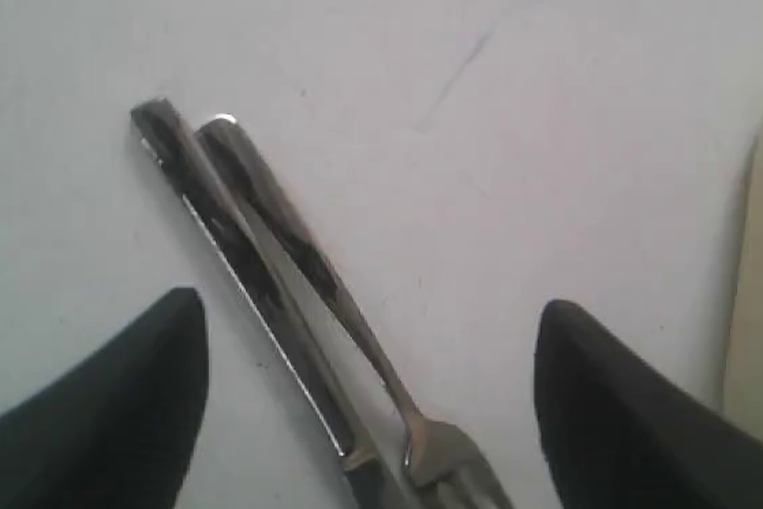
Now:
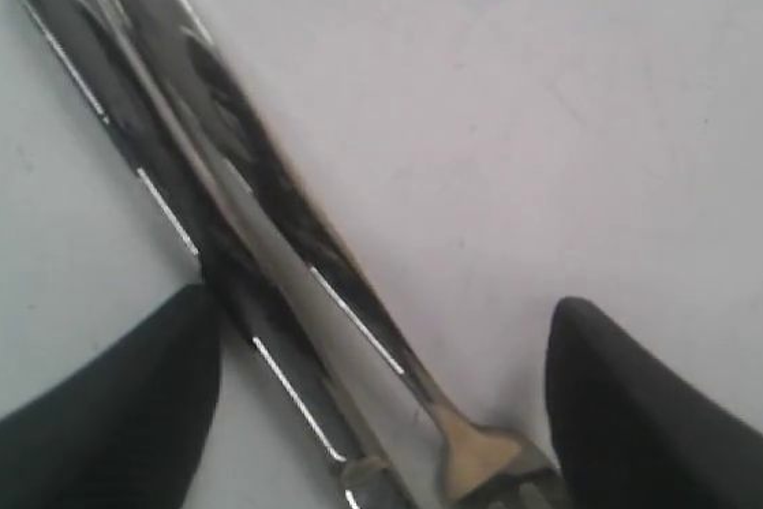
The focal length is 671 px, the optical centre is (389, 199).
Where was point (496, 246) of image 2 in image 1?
[439, 284]
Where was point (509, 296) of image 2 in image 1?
[451, 319]
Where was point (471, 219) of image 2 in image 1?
[422, 266]
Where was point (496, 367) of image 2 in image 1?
[446, 371]
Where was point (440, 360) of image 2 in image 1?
[409, 369]
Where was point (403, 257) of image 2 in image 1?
[380, 295]
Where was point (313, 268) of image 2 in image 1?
[326, 306]
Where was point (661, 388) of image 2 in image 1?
on the gripper
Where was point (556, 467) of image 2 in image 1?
on the gripper
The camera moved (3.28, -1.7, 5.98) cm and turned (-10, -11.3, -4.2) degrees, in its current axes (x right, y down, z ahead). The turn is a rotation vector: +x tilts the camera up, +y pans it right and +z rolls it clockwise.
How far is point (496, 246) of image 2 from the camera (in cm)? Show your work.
Match in image 1: (439, 284)
Lens distortion: small
Corrected for the turn = (439, 284) rotated by (10, 11.3, 4.2) degrees = (573, 176)
Parallax in x = 573 - 496 = 77 px
Pixels from centre = 573 - 389 = 184 px
Depth = (focal length × move right - pixels from centre × move ahead) / parallax = (671 × 3.28 - 184 × 5.98) / 77 = (2200.88 - 1100.32) / 77 = 1100.56 / 77 = 14.3 cm
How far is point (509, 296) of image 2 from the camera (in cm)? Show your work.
Match in image 1: (451, 319)
Lens distortion: small
Corrected for the turn = (451, 319) rotated by (10, 11.3, 4.2) degrees = (582, 212)
Parallax in y = 212 - 296 = -84 px
Pixels from centre = 212 - 199 = 13 px
Depth = (focal length × move down - pixels from centre × move ahead) / parallax = (671 × (-1.7) - 13 × 5.98) / (-84) = (-1140.7 - 77.74) / (-84) = -1218.44 / (-84) = 14.5 cm
